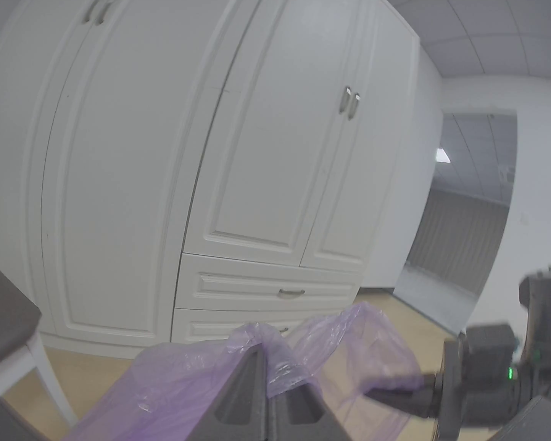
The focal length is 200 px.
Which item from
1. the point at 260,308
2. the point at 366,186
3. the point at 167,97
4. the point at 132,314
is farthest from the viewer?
the point at 366,186

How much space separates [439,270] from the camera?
477.0 cm

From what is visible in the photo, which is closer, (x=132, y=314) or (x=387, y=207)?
(x=132, y=314)

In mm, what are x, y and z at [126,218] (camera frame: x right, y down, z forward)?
(-368, -14, 414)

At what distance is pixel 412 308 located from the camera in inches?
73.24

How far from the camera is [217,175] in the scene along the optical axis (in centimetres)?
49.7

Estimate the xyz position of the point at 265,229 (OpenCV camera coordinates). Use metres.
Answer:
(-0.032, 0.027, 0.596)

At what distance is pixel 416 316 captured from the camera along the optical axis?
1633 mm

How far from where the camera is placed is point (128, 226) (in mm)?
420

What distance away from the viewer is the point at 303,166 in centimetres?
60.3

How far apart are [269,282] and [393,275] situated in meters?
2.116

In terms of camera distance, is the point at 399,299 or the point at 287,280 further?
the point at 399,299

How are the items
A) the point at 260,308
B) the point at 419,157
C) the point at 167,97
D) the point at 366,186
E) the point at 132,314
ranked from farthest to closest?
the point at 419,157, the point at 366,186, the point at 260,308, the point at 132,314, the point at 167,97

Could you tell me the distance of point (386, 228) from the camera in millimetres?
1823

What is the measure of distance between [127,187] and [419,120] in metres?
2.503

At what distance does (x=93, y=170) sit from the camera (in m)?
0.355

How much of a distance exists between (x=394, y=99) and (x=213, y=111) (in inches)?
29.89

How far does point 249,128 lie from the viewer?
505 mm

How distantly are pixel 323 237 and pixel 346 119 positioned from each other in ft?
1.385

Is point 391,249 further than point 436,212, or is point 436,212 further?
point 436,212

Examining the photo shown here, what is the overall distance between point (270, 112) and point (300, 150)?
14.3 cm

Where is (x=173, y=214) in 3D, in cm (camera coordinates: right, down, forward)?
(-25.8, -2.0, 46.7)

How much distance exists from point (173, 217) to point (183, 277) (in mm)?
174
